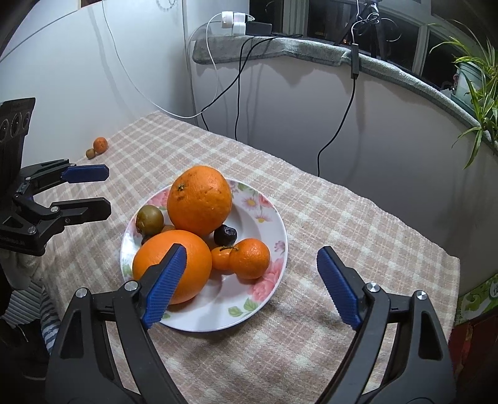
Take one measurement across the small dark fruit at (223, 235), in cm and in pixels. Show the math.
Physical span ≈ 2.5 cm
Endpoints: (213, 236), (237, 234)
Span in pixels = sqrt((237 - 213)^2 + (236 - 234)^2) = 24 px
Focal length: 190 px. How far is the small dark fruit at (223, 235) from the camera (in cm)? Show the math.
Depth = focal length * physical span / span in pixels = 190 * 2.5 / 24 = 19.8 cm
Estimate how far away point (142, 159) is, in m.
0.328
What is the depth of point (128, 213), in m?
0.244
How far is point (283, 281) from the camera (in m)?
0.186
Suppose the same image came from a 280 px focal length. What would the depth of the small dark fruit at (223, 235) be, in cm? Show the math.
Depth = focal length * physical span / span in pixels = 280 * 2.5 / 24 = 29.2 cm
